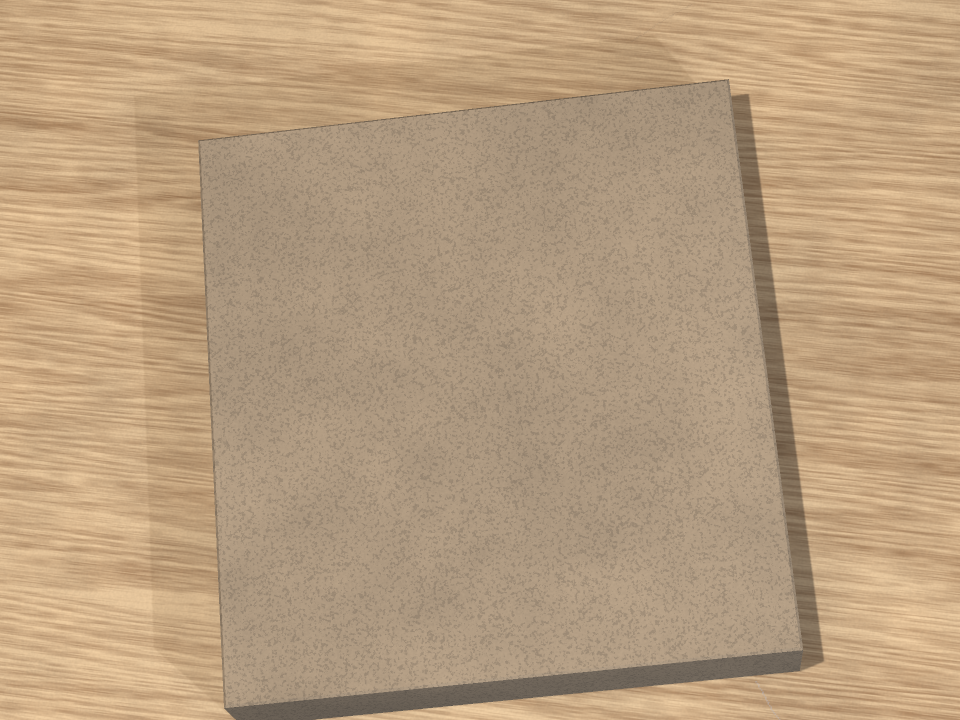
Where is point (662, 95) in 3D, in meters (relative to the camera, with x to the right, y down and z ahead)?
(0.059, -0.086, 0.766)

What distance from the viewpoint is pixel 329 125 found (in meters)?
0.77

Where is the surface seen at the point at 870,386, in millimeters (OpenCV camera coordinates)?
(126, 9, 760)

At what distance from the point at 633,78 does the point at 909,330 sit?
128 mm

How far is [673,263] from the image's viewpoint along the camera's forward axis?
0.75 metres

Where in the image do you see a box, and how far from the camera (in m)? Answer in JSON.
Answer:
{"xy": [490, 408], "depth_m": 0.736}

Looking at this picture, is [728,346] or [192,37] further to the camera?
[192,37]

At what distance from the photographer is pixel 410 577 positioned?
0.72 meters

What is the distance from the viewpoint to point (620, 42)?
2.654 feet

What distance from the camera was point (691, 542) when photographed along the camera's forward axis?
2.348ft

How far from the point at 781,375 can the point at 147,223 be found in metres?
0.22

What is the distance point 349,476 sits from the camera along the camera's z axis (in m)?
0.73

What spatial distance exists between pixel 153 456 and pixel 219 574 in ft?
0.21

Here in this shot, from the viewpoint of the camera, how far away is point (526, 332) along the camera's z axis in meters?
0.74

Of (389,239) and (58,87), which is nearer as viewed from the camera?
(389,239)

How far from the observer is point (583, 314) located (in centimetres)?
74.3

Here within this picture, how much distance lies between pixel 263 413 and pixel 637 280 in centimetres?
12.5
